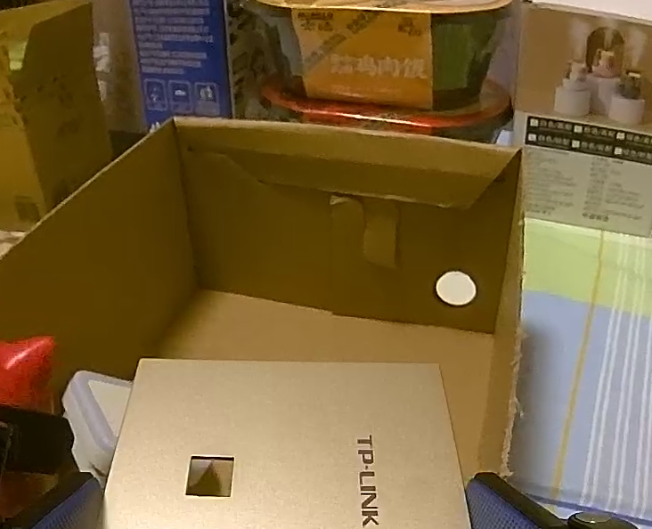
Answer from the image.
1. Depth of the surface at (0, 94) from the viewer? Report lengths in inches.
40.7 in
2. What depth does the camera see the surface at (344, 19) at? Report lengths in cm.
45.5 cm
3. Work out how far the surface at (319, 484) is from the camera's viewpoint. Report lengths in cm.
13.8 cm
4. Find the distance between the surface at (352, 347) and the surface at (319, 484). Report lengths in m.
0.271 m
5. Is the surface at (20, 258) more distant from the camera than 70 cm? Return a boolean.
false
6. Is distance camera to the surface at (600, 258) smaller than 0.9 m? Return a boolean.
true
